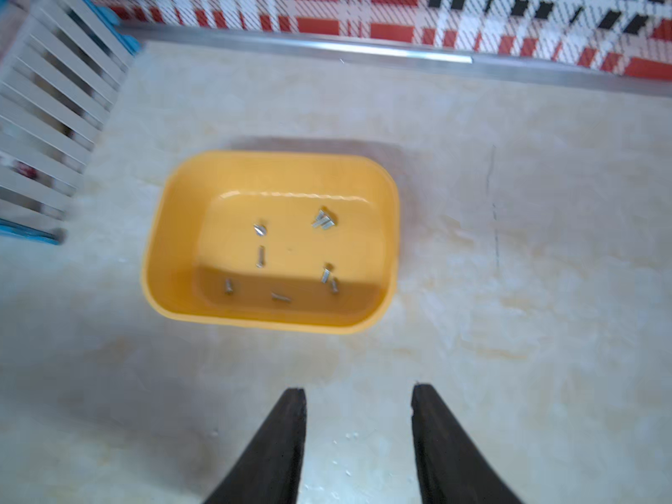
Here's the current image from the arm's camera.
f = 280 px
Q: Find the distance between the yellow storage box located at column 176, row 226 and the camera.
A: Around 31.9 centimetres.
